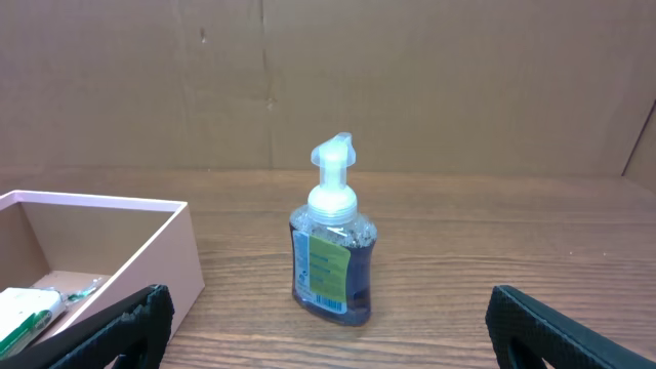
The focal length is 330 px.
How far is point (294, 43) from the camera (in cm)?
53.9
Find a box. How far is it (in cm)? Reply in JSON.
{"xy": [76, 237], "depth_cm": 34.6}
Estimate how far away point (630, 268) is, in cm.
38.9
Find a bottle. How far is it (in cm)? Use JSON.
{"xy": [333, 232], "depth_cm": 27.6}
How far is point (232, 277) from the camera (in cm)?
37.0
